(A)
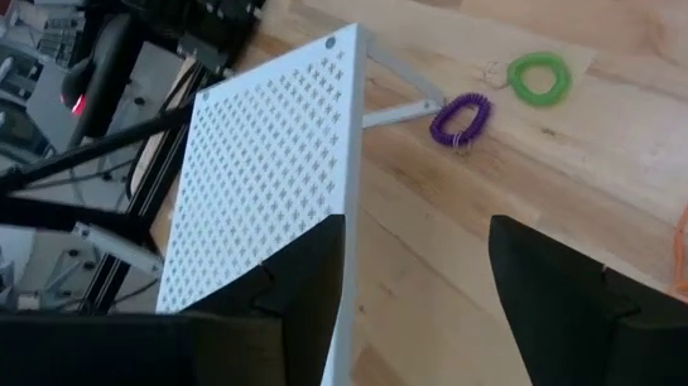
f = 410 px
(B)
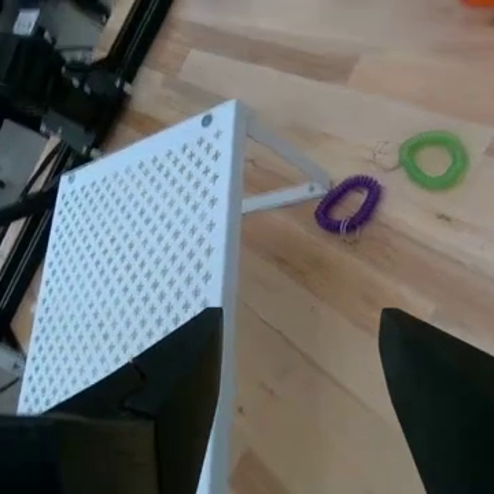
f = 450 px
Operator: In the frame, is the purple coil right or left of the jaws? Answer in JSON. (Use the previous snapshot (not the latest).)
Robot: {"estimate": "right"}
